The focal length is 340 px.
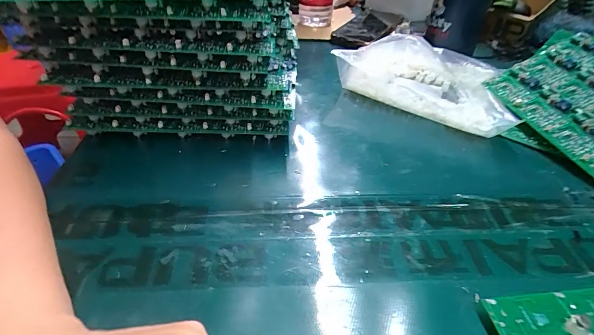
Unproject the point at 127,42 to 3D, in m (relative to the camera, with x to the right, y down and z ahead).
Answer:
(-0.150, -0.111, 0.300)

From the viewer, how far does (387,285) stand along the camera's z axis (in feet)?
0.788

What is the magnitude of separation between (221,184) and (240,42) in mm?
140

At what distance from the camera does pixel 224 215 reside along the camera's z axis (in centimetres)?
28.2

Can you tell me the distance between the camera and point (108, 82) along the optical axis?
319 mm

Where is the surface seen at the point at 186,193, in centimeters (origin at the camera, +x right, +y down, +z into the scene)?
(-10.0, 2.3, 30.6)

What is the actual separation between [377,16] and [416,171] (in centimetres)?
60.1

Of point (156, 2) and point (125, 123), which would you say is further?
point (125, 123)

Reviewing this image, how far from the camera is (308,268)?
0.807ft

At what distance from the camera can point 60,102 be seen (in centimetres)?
71.6

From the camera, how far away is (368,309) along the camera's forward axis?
0.225 m

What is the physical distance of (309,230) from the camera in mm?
275

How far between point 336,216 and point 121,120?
239 millimetres

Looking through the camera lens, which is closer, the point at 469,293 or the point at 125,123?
the point at 469,293

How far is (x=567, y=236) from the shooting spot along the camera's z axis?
28.1cm

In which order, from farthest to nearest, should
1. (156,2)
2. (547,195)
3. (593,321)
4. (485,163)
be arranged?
(485,163) > (547,195) > (156,2) > (593,321)

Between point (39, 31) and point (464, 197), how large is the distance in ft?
1.339

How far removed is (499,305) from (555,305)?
3.9cm

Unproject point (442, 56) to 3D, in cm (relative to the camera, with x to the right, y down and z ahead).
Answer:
(22.7, -17.2, 52.3)

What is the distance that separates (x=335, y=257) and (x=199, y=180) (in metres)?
0.151

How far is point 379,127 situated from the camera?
44.5cm

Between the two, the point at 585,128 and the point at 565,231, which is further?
the point at 585,128

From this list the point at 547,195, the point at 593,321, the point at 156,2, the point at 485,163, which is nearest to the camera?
the point at 593,321
